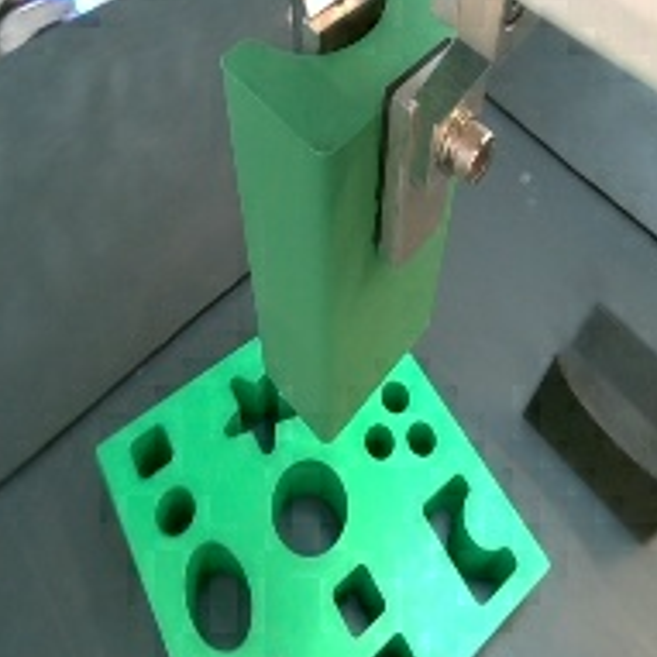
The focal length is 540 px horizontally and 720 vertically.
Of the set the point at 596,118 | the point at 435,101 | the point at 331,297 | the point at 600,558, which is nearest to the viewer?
the point at 435,101

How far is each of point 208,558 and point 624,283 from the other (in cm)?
44.4

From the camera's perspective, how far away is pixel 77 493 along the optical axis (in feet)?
1.383

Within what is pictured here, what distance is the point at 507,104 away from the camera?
2.115 feet

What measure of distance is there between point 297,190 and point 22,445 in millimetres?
397

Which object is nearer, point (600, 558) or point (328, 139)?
point (328, 139)

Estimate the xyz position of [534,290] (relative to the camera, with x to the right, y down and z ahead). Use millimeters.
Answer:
(205, -28, 531)

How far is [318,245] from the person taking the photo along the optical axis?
0.431 feet

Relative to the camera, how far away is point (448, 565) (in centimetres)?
36.3

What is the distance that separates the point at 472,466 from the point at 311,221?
0.303 metres

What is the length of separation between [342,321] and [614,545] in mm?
372

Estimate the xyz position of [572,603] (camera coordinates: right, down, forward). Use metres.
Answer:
(0.183, 0.155, 0.403)

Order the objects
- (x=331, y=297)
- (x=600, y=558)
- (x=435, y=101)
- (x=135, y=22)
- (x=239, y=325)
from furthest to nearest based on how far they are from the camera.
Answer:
(x=135, y=22)
(x=239, y=325)
(x=600, y=558)
(x=331, y=297)
(x=435, y=101)

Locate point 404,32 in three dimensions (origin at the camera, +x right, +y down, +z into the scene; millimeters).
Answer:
(19, -55, 132)

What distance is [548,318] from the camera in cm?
51.6

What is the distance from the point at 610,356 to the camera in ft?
1.569

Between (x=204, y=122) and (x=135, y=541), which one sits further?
(x=204, y=122)

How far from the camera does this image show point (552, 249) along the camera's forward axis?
55.5 cm

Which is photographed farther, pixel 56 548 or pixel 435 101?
pixel 56 548

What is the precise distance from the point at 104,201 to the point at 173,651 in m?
0.356

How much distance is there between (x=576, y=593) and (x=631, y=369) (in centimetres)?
16.0

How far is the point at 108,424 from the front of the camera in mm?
447

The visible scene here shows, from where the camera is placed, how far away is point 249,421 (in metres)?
0.447
